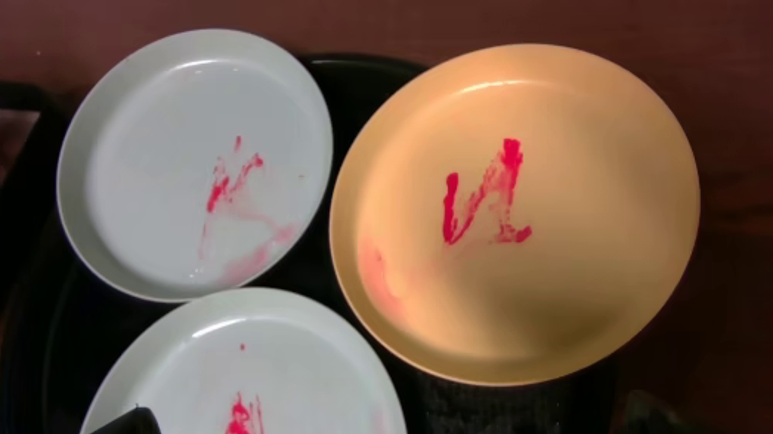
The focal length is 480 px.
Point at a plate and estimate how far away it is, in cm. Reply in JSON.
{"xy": [195, 157], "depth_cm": 32.1}
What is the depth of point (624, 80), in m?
0.236
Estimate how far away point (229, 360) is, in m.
0.280
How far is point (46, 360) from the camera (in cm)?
31.1
